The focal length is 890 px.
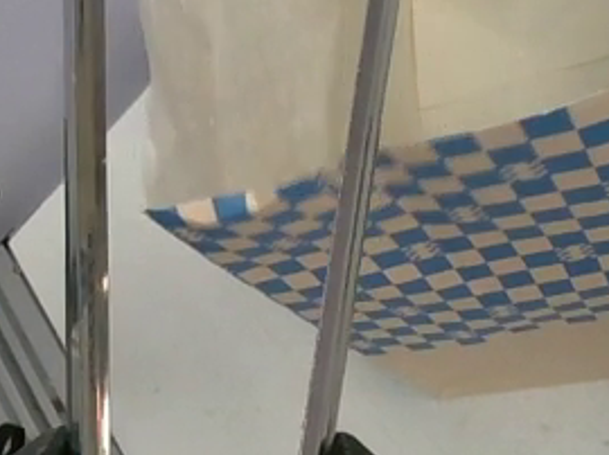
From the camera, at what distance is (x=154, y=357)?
24.03 inches

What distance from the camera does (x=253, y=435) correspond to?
548mm

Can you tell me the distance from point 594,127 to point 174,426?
1.332 ft

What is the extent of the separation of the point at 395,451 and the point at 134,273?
0.250 metres

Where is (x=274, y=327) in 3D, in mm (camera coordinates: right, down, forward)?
(-20, 66, 572)

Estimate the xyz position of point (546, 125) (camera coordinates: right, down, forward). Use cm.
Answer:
(6.4, -2.6, 24.5)

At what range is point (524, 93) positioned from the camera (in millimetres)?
523

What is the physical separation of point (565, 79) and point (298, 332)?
21.3 cm

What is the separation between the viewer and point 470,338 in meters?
0.405

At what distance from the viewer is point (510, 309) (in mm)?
367

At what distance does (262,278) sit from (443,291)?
76 millimetres

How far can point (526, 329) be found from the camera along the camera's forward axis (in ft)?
1.283

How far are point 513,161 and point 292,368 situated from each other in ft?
1.047

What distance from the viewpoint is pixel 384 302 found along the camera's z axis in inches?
14.26

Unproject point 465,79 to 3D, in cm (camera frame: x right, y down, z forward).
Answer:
(9.4, -8.5, 54.4)

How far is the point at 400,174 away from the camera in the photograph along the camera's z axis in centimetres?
26.8

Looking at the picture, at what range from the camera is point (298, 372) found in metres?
0.550

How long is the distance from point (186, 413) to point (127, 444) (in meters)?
0.053
